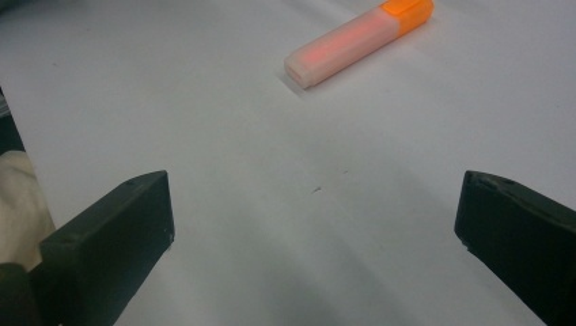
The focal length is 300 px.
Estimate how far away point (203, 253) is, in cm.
14.4
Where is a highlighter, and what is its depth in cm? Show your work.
Position in the image: (360, 41)
Endpoints: (350, 20), (369, 53)
Size in the image = √((369 − 350)² + (53 − 20)²) = 38 px
True size ≈ 2.6 cm
Depth = focal length × true size ÷ size in the image = 300 × 2.6 ÷ 38 = 20.5 cm
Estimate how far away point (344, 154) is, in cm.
16.5
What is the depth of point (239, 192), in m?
0.159
